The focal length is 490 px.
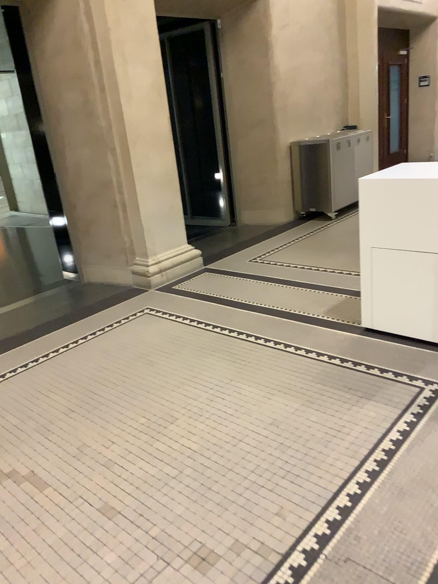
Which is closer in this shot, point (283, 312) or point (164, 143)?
point (283, 312)

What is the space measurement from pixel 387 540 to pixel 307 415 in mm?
780

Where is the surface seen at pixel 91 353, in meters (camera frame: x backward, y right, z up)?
(-3.38, -0.88, -0.47)

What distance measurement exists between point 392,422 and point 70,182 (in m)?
3.57

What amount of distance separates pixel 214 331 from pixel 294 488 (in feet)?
5.41

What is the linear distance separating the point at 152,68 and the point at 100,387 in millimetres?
2836

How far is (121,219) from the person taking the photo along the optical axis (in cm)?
456

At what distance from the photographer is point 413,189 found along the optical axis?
270 cm

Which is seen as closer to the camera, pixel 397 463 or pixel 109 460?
pixel 397 463

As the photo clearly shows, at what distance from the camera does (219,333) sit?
11.3 ft

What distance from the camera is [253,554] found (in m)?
1.69

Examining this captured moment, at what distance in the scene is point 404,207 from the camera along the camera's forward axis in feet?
9.00

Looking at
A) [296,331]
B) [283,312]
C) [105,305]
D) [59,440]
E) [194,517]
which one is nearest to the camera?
[194,517]

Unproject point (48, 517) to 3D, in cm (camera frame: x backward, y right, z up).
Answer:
(-197, -69, -94)

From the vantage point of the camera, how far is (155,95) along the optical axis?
170 inches

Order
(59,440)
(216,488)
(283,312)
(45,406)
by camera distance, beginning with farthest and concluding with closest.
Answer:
(283,312), (45,406), (59,440), (216,488)

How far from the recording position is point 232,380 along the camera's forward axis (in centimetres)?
281

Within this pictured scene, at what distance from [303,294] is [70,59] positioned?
2.80 metres

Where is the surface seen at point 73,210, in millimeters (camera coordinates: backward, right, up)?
(-4684, -1395, 729)

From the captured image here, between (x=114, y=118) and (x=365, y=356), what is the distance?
289 centimetres

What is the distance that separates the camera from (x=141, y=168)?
4398mm

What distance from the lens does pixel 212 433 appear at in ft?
7.75
